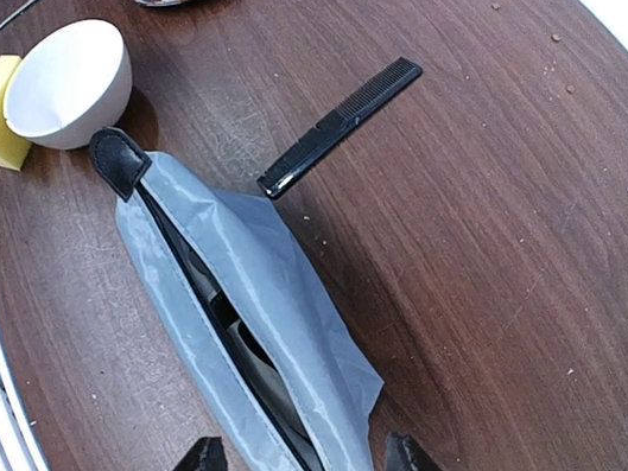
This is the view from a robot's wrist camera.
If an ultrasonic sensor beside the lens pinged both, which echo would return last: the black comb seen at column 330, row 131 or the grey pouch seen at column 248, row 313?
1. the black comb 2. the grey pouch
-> 1. the black comb
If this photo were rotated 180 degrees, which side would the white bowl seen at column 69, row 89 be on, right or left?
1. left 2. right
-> 2. right
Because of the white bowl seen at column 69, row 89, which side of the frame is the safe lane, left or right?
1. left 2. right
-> 2. right
